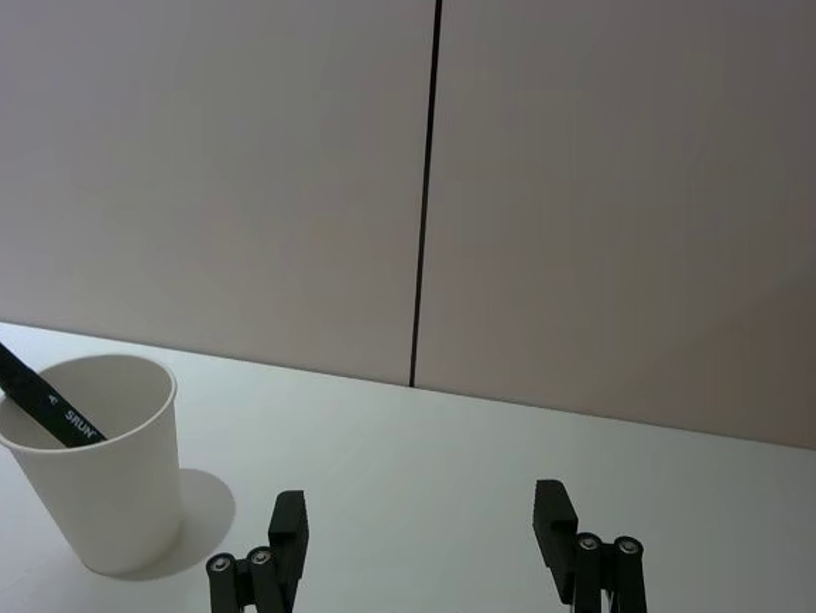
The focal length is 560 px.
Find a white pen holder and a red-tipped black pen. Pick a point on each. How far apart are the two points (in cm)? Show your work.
White pen holder: pixel (93, 461), depth ~ 30.6 cm
Red-tipped black pen: pixel (31, 389), depth ~ 32.3 cm
Offset across the image ~ 6.1 cm
Depth offset = 32.3 - 30.6 = 1.7 cm
Distance = sqrt(offset across the image**2 + depth offset**2) = sqrt(6.1**2 + 1.7**2) = 6.3 cm
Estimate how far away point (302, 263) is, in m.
0.517
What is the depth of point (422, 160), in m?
0.452
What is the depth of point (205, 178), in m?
0.491
